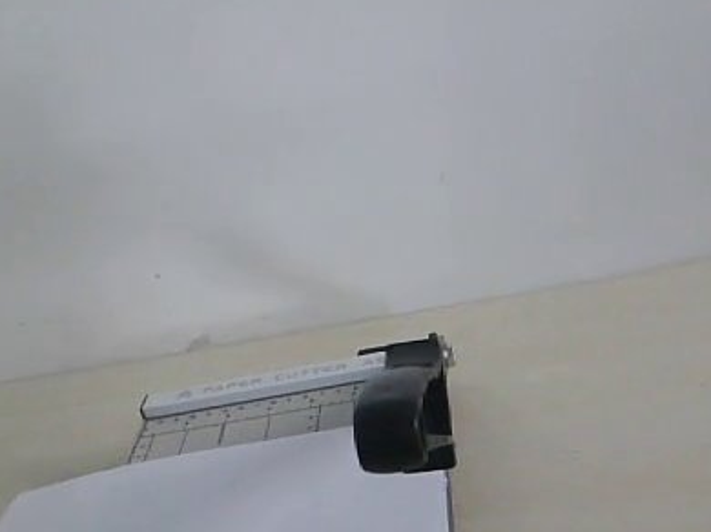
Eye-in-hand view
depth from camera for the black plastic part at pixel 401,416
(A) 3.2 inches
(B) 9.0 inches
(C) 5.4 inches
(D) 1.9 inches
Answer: (B)
